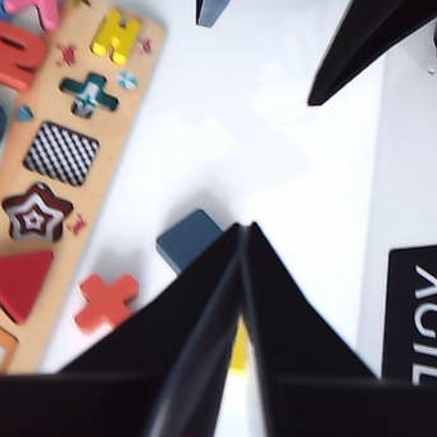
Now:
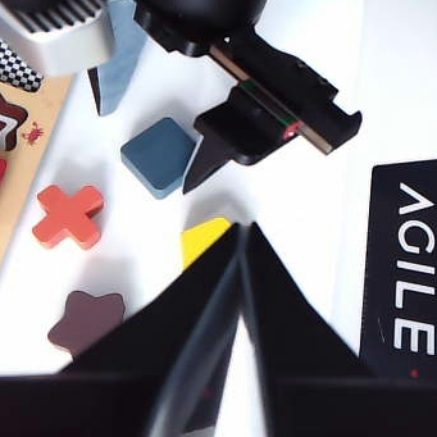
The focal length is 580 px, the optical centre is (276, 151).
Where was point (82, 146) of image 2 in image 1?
[121, 237]
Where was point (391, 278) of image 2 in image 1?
[408, 363]
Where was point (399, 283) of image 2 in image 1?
[415, 368]
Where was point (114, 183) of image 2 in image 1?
[150, 273]
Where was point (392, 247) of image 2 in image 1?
[409, 331]
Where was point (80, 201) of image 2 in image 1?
[118, 290]
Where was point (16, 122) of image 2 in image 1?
[62, 214]
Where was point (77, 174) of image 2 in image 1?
[116, 264]
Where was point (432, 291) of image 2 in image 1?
out of view
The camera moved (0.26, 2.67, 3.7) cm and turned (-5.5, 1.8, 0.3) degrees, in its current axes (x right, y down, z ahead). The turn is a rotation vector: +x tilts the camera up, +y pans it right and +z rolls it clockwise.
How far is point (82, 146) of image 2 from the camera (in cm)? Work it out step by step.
Same point in image 1: (121, 237)
Lens distortion: small
Corrected for the turn = (121, 237) rotated by (5.5, -1.8, -0.3) degrees = (103, 182)
Shift in y = 182 - 146 = 36 px
Pixels from centre = 182 - 151 = 31 px
Depth = (focal length × move down - pixels from centre × move ahead) / shift = (580 × 2.67 - 31 × 3.7) / 36 = (1548.6 - 114.7) / 36 = 1433.9 / 36 = 39.8 cm
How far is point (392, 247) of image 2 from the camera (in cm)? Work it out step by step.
Same point in image 1: (409, 331)
Lens distortion: small
Corrected for the turn = (409, 331) rotated by (5.5, -1.8, -0.3) degrees = (388, 270)
Shift in y = 270 - 247 = 23 px
Pixels from centre = 270 - 151 = 119 px
Depth = (focal length × move down - pixels from centre × move ahead) / shift = (580 × 2.67 - 119 × 3.7) / 23 = (1548.6 - 440.3) / 23 = 1108.3 / 23 = 48.2 cm
